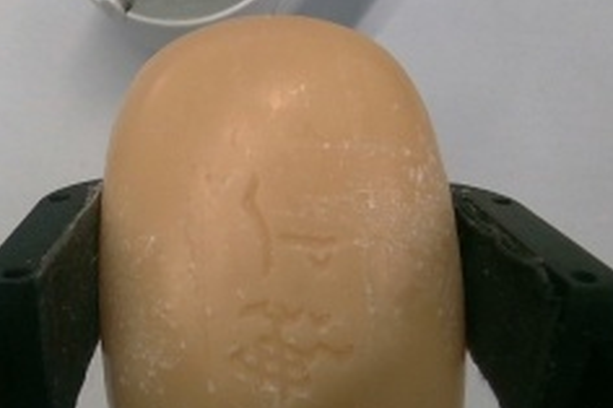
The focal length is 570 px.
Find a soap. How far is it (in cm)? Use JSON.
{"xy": [281, 318], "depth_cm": 7.8}
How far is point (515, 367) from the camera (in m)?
0.08
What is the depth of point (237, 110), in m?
0.09
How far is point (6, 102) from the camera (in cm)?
22.6
